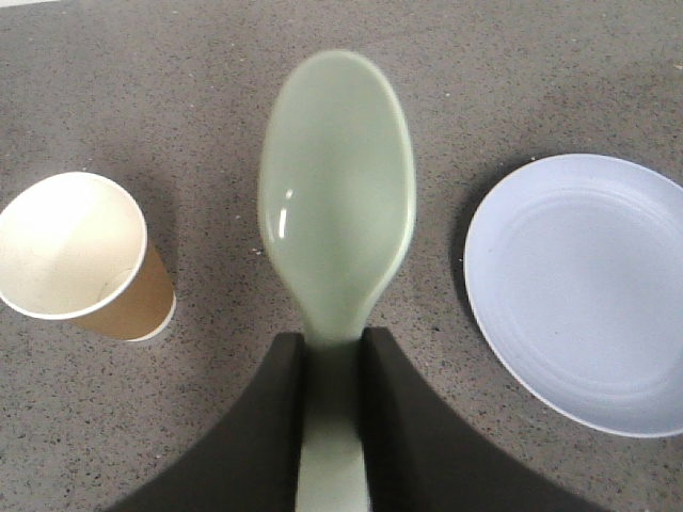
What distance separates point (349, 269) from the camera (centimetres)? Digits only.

11.9

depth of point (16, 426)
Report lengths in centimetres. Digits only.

37.7

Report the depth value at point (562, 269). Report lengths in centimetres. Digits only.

42.5

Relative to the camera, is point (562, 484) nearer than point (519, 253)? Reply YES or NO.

YES

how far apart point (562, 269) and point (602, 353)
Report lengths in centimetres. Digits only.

7.0

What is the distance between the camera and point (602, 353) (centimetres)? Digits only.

40.0

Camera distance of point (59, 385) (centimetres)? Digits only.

38.9

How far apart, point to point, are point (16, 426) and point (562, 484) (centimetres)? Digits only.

39.0

